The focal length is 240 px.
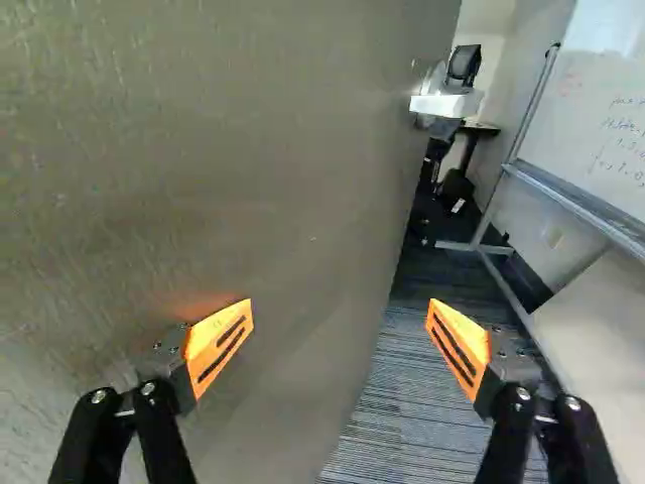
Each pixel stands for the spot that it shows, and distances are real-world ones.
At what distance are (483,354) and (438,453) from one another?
97.1 centimetres

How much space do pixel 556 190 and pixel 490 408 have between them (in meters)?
1.32

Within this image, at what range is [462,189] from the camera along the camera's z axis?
7.492ft

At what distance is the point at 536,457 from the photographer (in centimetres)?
79.1

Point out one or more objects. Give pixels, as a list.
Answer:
- handle (442, 105)
- whiteboard (605, 131)

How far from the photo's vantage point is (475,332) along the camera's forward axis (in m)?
0.14

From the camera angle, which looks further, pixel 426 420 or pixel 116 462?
pixel 426 420

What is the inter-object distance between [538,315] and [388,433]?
3.183 ft

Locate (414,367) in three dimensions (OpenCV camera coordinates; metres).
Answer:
(0.367, 0.508, 1.052)

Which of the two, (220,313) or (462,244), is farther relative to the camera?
(462,244)

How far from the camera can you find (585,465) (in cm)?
7.5

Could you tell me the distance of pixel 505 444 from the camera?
84 millimetres

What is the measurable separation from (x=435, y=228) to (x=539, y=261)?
31.01 inches

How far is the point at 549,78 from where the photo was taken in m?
1.14

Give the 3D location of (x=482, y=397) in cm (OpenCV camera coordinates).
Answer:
(7.4, 7.2, 11.6)

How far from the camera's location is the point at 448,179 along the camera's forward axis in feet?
8.34

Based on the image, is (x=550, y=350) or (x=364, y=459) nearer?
(x=364, y=459)

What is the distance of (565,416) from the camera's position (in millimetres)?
92
